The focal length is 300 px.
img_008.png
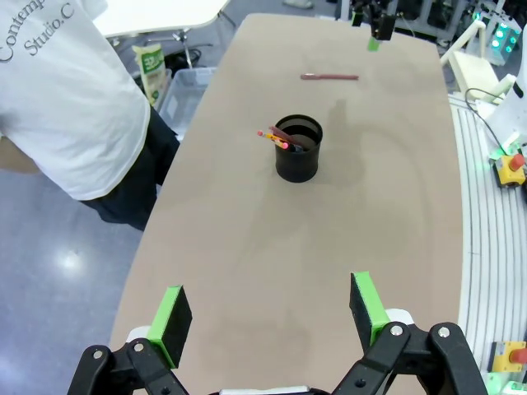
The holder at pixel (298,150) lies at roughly 47.9 centimeters from the camera.
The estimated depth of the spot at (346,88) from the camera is 64.9 centimeters.
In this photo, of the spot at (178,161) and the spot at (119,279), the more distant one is the spot at (119,279).
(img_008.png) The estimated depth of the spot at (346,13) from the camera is 204.5 centimeters.
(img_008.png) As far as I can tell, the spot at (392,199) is 52.7 centimeters from the camera.
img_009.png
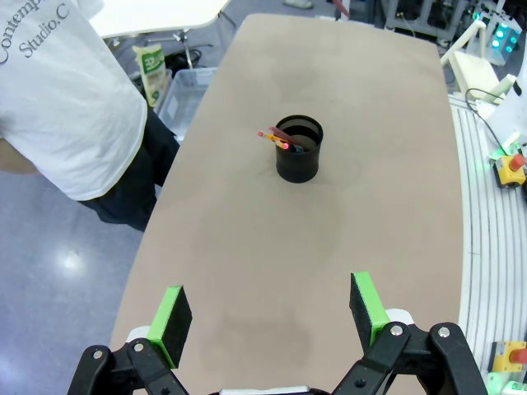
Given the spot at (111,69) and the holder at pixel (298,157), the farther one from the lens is the spot at (111,69).
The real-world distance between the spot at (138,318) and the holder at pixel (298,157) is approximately 39.3 centimeters.
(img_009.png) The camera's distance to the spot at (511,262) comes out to 57.0 centimeters.
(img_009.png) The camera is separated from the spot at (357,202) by 53.1 centimeters.
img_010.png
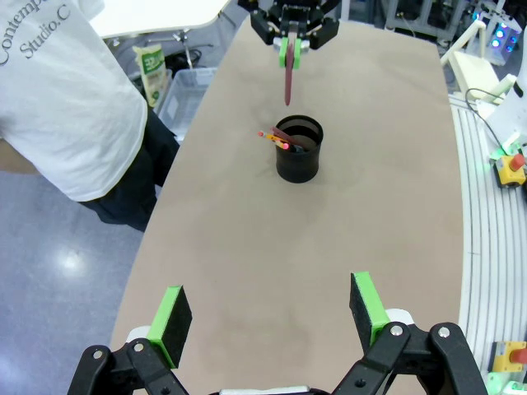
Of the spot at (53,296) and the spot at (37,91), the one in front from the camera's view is the spot at (37,91).
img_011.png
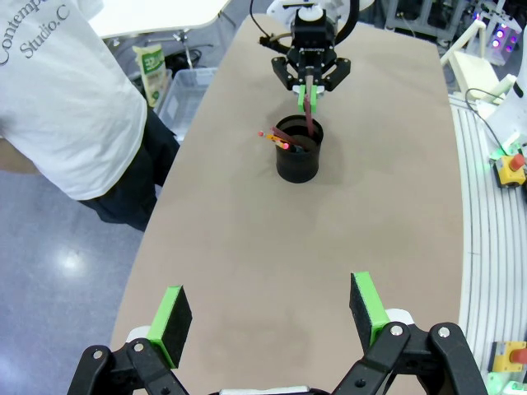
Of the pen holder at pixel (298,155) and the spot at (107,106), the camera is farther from the spot at (107,106).
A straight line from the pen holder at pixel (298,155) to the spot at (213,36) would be 232.1 centimeters long.
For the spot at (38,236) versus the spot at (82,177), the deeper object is the spot at (38,236).
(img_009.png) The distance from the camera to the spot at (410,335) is 8.9 centimeters.
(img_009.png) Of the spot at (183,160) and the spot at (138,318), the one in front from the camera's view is the spot at (138,318).
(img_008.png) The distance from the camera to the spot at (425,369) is 8.5 centimeters.
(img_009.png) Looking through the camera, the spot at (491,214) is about 62.6 centimeters away.
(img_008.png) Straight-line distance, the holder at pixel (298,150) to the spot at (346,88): 28.6 centimeters.
